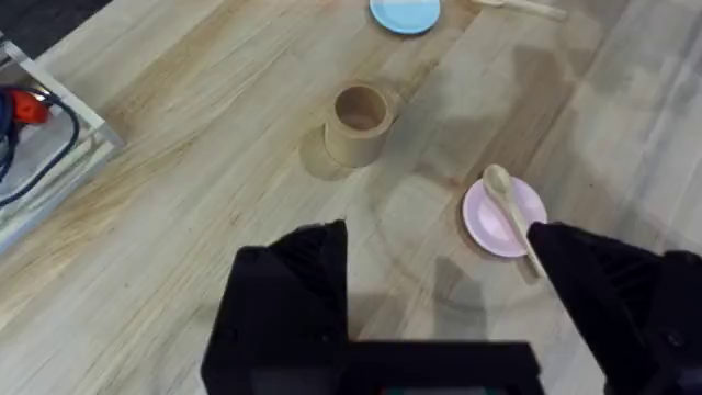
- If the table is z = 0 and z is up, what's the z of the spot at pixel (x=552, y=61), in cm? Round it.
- Around 0cm.
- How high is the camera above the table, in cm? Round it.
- Around 35cm.
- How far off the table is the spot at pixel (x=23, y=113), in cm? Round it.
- Around 5cm.
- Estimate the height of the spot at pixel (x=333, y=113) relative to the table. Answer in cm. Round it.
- Around 6cm.
